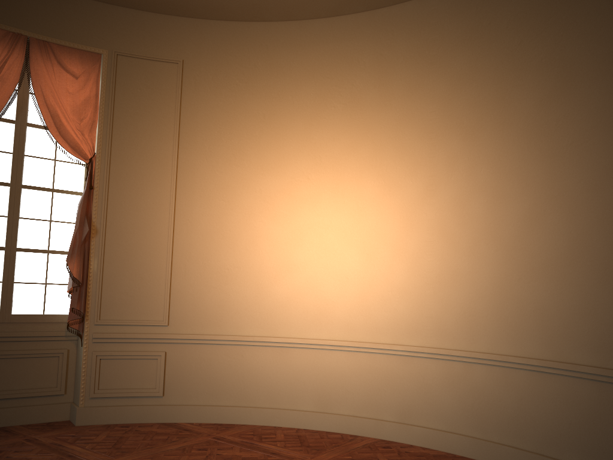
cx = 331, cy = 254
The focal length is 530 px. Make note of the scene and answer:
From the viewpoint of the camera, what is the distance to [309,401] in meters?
5.32

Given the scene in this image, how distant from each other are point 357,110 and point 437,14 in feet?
3.83

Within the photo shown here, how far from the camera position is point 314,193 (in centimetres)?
549

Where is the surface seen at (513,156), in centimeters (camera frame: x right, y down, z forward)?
(152, -82, 443)

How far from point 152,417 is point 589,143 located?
4649 millimetres

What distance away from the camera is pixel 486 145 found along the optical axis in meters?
4.63

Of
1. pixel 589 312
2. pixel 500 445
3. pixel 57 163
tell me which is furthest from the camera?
pixel 57 163

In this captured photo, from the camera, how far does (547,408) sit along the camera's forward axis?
4.03m

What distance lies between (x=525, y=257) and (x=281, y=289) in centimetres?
243

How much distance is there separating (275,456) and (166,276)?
2.19m

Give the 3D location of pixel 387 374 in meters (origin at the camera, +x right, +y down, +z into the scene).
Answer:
(0.54, 1.13, 5.04)

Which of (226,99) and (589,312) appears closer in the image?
(589,312)

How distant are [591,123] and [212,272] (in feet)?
12.2

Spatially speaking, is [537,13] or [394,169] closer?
[537,13]

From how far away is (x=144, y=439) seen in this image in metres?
4.73

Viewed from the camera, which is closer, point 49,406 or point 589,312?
point 589,312

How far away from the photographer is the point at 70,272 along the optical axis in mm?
5229

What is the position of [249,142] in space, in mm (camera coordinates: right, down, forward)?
(-863, -1195, 5651)

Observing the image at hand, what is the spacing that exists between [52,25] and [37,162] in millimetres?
1355

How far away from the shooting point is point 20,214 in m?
5.18

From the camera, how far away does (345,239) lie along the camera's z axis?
535cm

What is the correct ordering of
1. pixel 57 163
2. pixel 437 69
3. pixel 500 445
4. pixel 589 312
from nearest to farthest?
pixel 589 312 → pixel 500 445 → pixel 437 69 → pixel 57 163

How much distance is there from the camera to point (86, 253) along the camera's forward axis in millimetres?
5212
